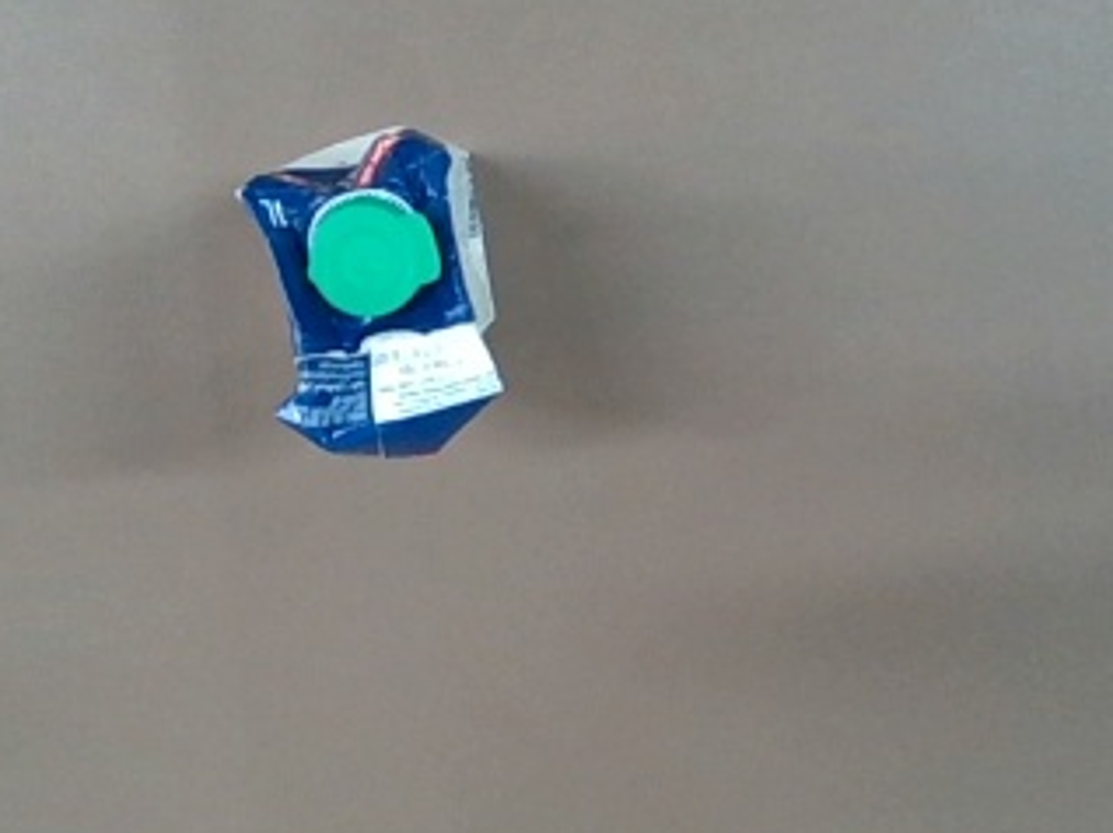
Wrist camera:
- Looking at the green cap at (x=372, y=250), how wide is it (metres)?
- ~0.034 m
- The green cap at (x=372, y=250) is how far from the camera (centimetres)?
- ~35.9 cm
